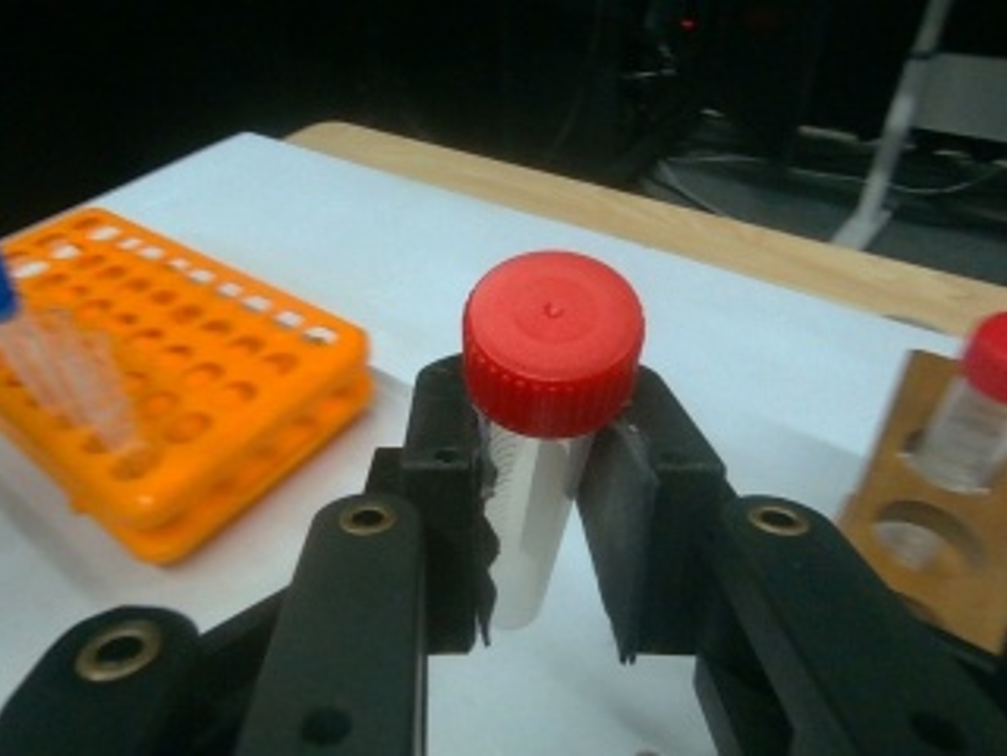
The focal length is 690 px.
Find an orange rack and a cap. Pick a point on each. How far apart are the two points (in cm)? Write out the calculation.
Orange rack: pixel (247, 382), depth ≈ 28.1 cm
Cap: pixel (552, 322), depth ≈ 6.6 cm
Gap in the image plane ≈ 9.8 cm
Depth gap = 28.1 - 6.6 = 21.5 cm
Straight-line distance = √(gap in the image plane² + depth gap²) = √(9.8² + 21.5²) = 23.6 cm
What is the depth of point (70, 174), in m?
1.105
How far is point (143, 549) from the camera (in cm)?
25.3
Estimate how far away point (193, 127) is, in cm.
130.4
